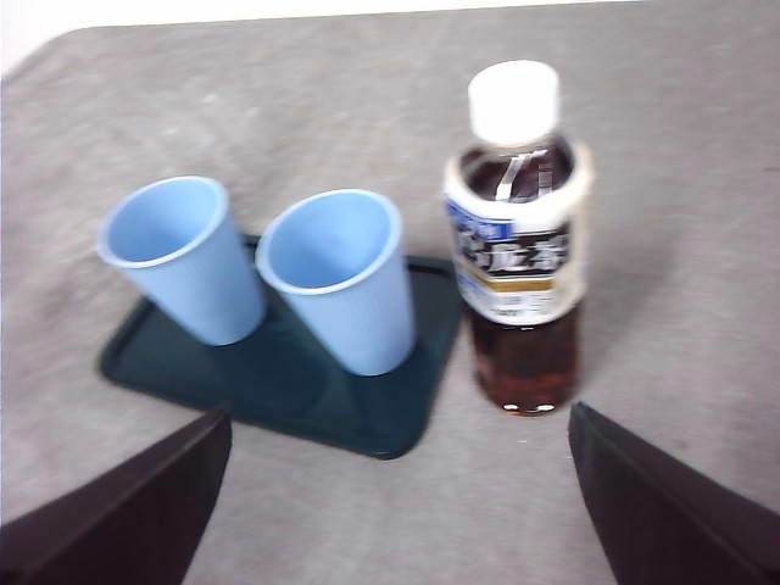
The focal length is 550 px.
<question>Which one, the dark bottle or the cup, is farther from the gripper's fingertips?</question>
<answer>cup</answer>
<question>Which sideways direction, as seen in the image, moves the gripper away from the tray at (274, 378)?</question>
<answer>right</answer>
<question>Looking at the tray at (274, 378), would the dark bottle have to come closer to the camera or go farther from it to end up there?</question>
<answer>farther</answer>
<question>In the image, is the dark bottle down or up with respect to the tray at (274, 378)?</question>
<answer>up</answer>
